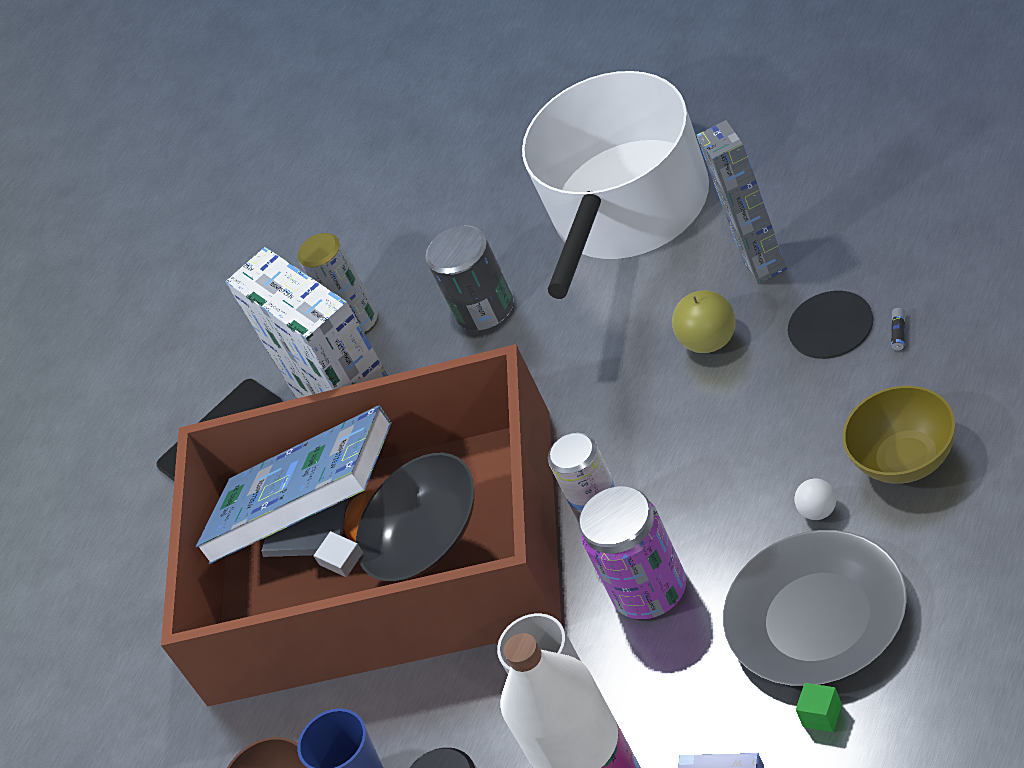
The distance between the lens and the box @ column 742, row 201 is 2.59 meters.
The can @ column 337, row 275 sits 2.76 meters from the camera.
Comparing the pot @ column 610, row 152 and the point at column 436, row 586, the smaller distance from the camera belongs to the point at column 436, row 586.
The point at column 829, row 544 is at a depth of 2.40 meters.
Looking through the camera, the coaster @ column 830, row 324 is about 2.61 meters away.
